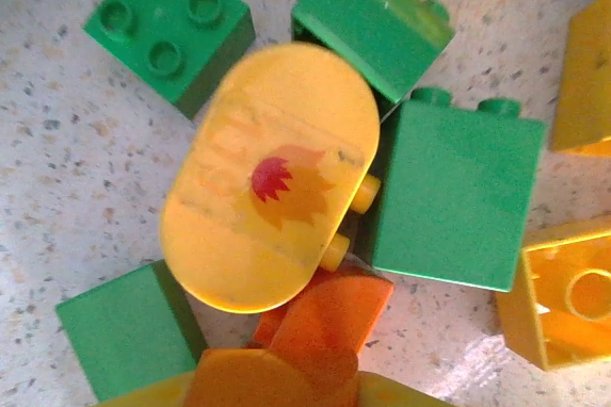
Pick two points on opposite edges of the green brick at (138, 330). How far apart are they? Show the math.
Real size ≈ 3.4 cm
Opposite edges: (78, 357), (190, 308)
Apparent size = sqrt((190 - 78)^2 + (357 - 308)^2) = 122 px
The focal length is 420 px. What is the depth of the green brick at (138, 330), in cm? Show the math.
Depth = focal length * real size / apparent size = 420 * 3.4 / 122 = 11.7 cm
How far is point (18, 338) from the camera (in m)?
0.13
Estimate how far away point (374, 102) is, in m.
0.09
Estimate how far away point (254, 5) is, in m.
0.12
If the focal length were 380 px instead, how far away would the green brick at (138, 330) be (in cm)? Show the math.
Depth = focal length * real size / apparent size = 380 * 3.4 / 122 = 10.6 cm
